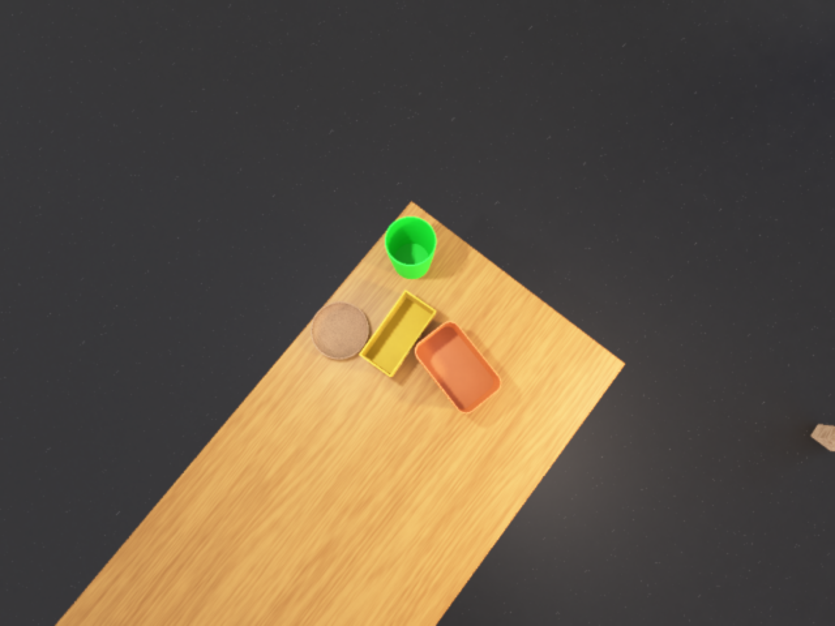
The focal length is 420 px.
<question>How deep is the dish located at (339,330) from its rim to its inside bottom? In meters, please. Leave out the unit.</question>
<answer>0.017</answer>
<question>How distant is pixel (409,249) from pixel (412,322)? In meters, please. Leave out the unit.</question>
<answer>0.154</answer>
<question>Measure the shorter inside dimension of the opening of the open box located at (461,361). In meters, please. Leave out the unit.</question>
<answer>0.094</answer>
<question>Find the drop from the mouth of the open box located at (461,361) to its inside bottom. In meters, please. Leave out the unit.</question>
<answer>0.075</answer>
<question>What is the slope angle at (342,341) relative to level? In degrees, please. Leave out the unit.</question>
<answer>0</answer>
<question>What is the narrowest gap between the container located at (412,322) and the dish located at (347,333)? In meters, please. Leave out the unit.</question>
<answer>0.009</answer>
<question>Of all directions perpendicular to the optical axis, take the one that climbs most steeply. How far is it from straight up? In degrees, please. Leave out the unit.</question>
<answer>82</answer>
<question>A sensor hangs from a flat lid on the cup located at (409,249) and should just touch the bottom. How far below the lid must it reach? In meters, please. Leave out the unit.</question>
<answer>0.132</answer>
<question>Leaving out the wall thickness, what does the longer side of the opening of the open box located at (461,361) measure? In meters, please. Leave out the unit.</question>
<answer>0.155</answer>
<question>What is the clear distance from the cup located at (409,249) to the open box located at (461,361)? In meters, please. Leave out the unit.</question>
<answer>0.108</answer>
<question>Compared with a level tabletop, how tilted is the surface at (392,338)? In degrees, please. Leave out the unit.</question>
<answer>0</answer>
